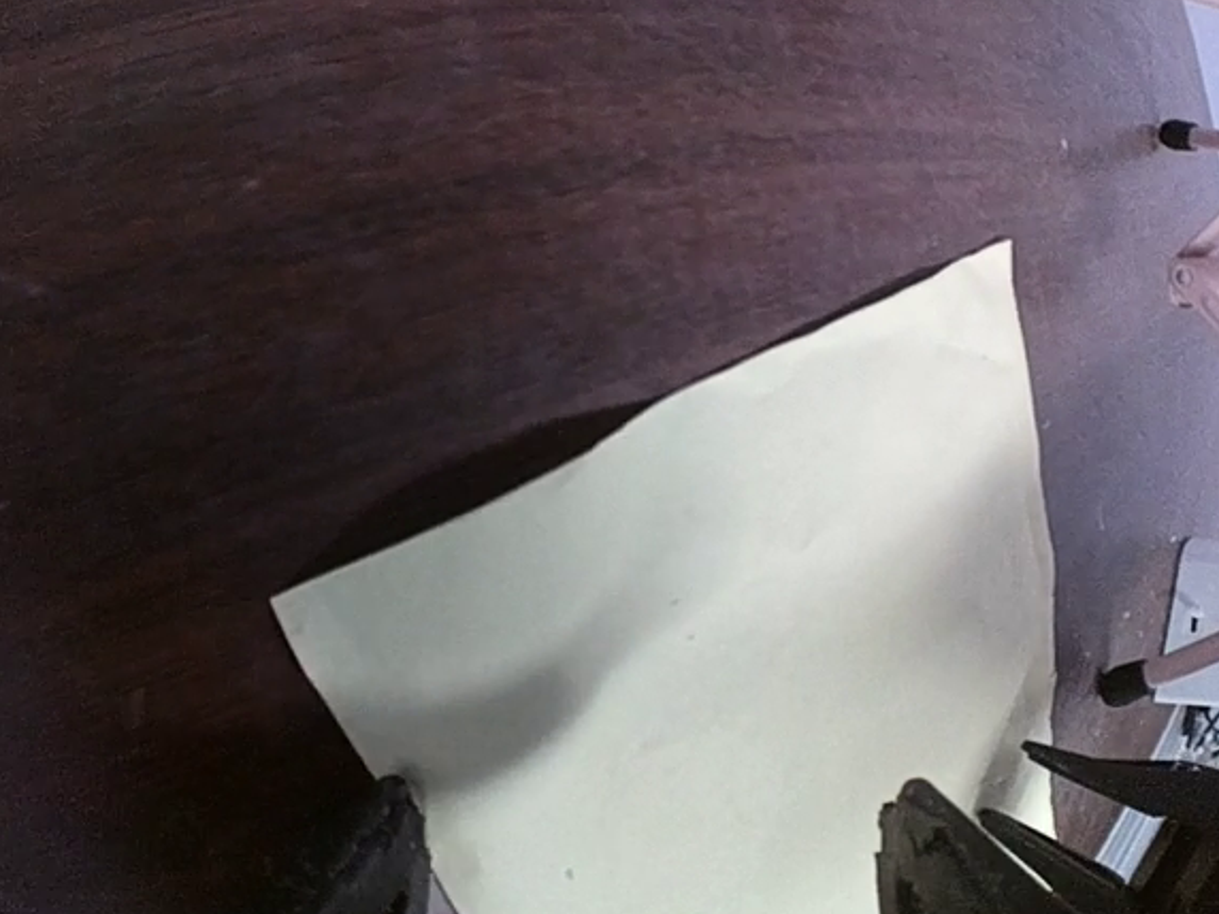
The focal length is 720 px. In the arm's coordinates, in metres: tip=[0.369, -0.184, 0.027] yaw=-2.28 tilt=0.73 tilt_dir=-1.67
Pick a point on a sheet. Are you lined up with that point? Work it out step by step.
Sheet: pixel (657, 676)
Where the gripper would land if lowered straight down: (569, 764)
Error right in the picture ~ 0.018 m
Error up in the picture ~ 0.013 m
Picture right, in the arm's axes = (cos(yaw), sin(yaw)) = (cos(-2.28), sin(-2.28)) = (-0.651, -0.759)
Picture up, in the arm's axes = (-sin(yaw), cos(yaw)) = (0.759, -0.651)
Move = error right * picture right + error up * picture up = 0.018 * (-0.651, -0.759) + 0.013 * (0.759, -0.651) = (-0.002, -0.022) m
Goal = tip + move = (0.369, -0.184) + (-0.002, -0.022) = (0.367, -0.206) m
Length of the move = sqrt((-0.002)**2 + (-0.022)**2) = 0.022 m
Lined up (within 0.02 m)? 0.022 >= 0.02, so no
